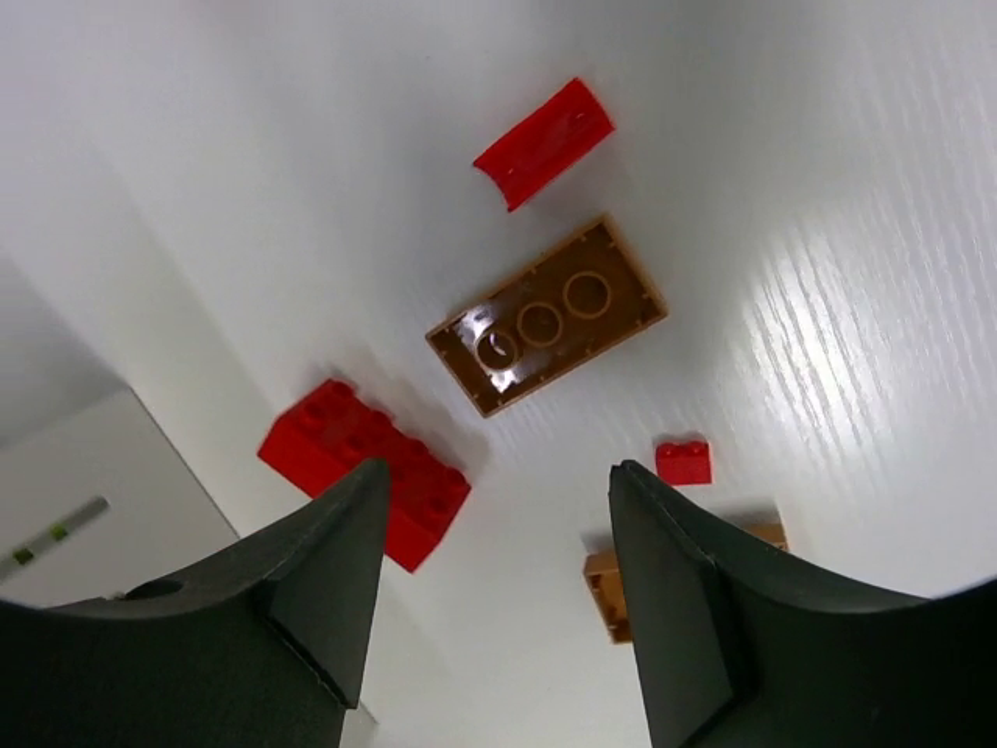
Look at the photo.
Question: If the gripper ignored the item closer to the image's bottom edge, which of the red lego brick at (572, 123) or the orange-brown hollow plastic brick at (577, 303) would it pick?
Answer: The red lego brick

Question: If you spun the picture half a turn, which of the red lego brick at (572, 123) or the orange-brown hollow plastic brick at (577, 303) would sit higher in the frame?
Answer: The orange-brown hollow plastic brick

